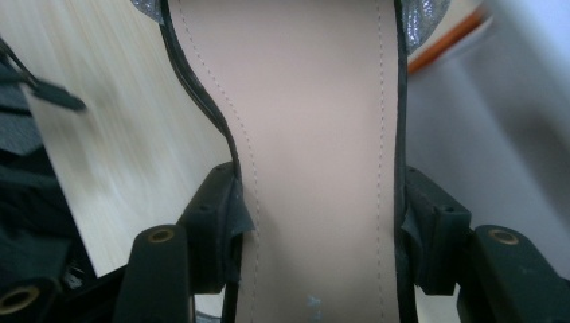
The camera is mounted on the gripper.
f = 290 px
Of the spot at (195,73) and the spot at (468,66), the lower depth value goes to the spot at (195,73).
Taking the spot at (276,97) as the reference, the spot at (554,167) is farther away by 7 inches.
Of the spot at (492,238) and the spot at (153,101), the more remote from the camera is the spot at (153,101).
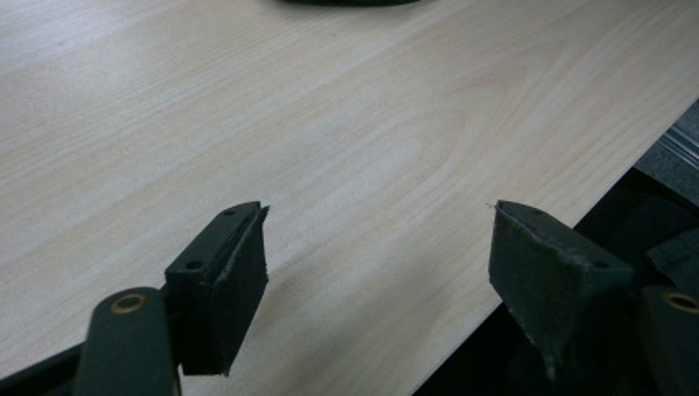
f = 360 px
Of the spot at (144,40) and the spot at (56,223), the lower depth value goes to the spot at (56,223).
Taking the spot at (190,299) as the reference, the spot at (185,68) is farther away by 4 inches.
Of the spot at (620,35) and the spot at (294,55), the more remote from the camera is the spot at (620,35).
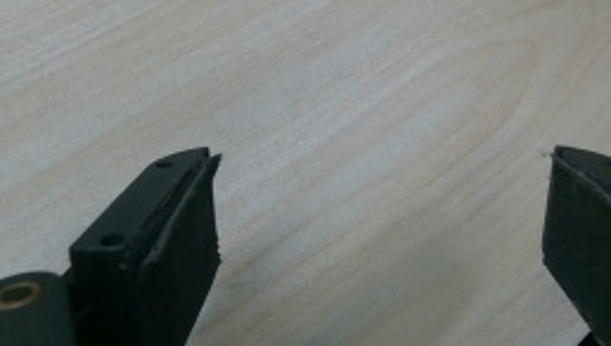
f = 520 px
Of the spot at (406,20) and the spot at (24,197), the lower depth value goes to the spot at (24,197).
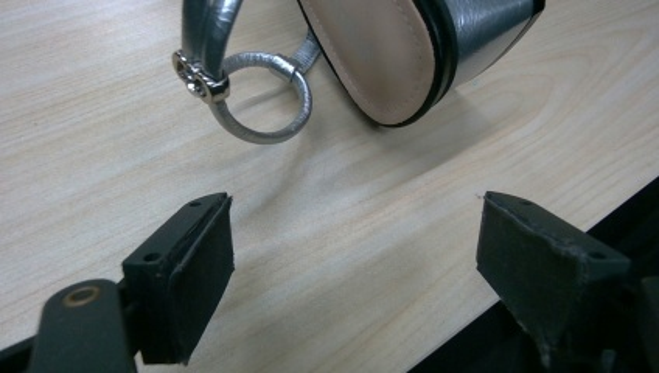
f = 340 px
Of the spot at (352,45) and the spot at (177,36), the lower depth value goes to the spot at (352,45).
